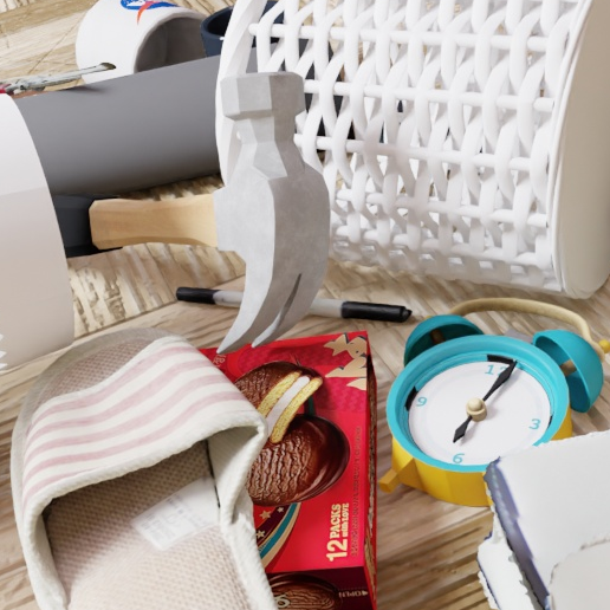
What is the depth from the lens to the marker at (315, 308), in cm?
63.7
